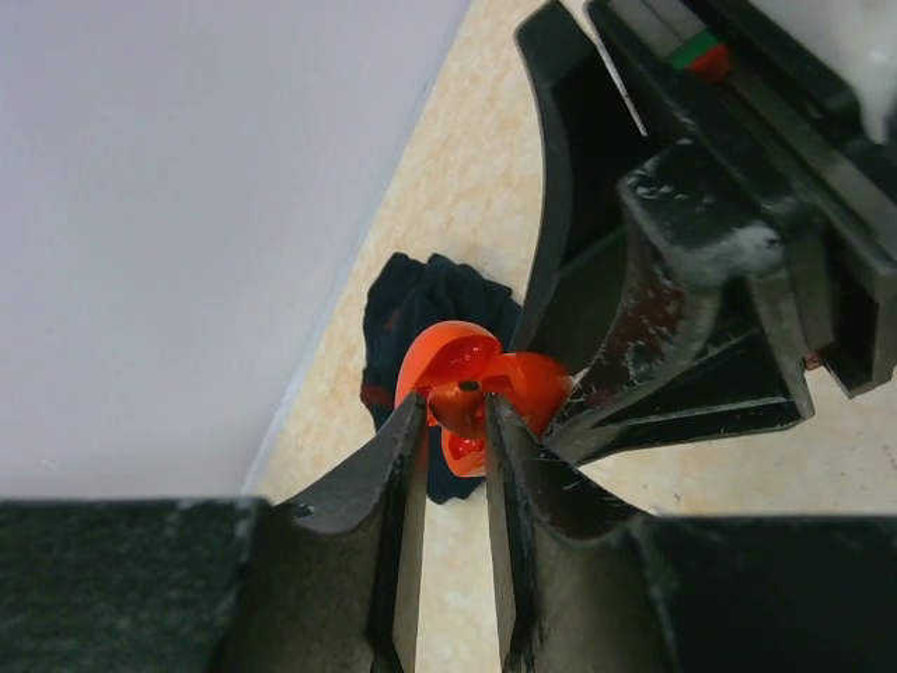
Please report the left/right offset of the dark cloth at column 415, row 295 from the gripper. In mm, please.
37 mm left, approximately.

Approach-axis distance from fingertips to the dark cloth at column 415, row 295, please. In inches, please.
I'd say 9.7 in.

